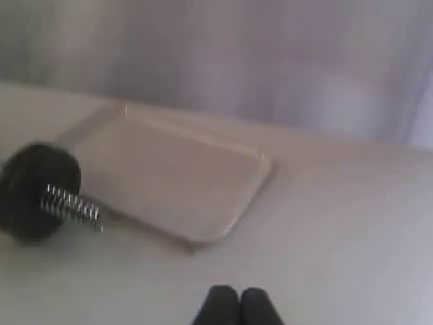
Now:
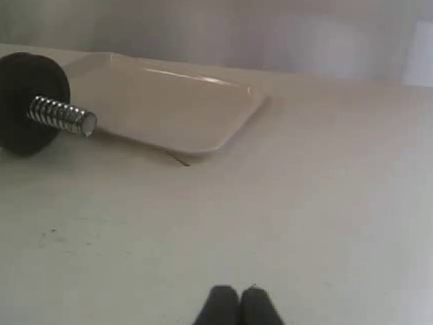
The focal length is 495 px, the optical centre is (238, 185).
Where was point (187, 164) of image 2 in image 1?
[195, 250]
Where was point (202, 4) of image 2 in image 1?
[217, 60]
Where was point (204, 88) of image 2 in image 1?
[216, 148]
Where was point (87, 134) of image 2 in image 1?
[100, 230]
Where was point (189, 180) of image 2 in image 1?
[198, 270]
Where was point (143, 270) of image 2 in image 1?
out of view
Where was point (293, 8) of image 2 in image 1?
[306, 69]
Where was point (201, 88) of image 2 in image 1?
[213, 148]
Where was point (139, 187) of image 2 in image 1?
[151, 278]
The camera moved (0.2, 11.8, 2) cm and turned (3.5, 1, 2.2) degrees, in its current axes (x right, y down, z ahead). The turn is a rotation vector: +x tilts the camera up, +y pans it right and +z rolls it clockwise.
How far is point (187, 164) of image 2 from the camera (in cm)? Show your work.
In image 1: (195, 250)
Lens distortion: small
Corrected for the turn = (195, 250) rotated by (-3.5, -1, -2.2) degrees = (189, 283)
Parallax in y = 283 - 164 = 119 px
Pixels from centre = 283 - 185 = 98 px
Depth = (focal length × move down - pixels from centre × move ahead) / parallax = (495 × 11.8 - 98 × 2) / 119 = (5841 - 196) / 119 = 5645 / 119 = 47.4 cm
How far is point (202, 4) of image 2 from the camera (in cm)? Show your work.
In image 1: (217, 60)
Lens distortion: small
Corrected for the turn = (217, 60) rotated by (-3.5, -1, -2.2) degrees = (205, 93)
Parallax in y = 93 - 4 = 89 px
Pixels from centre = 93 - 185 = -92 px
Depth = (focal length × move down - pixels from centre × move ahead) / parallax = (495 × 11.8 - (-92) × 2) / 89 = (5841 - (-184)) / 89 = 6025 / 89 = 67.7 cm
